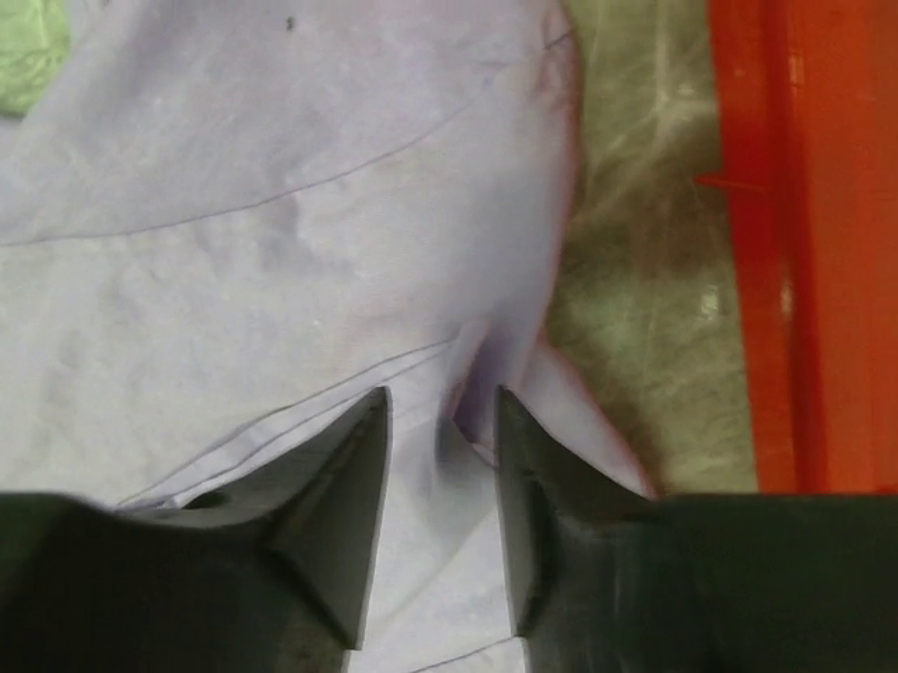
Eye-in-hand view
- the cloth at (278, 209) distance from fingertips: 0.091m.
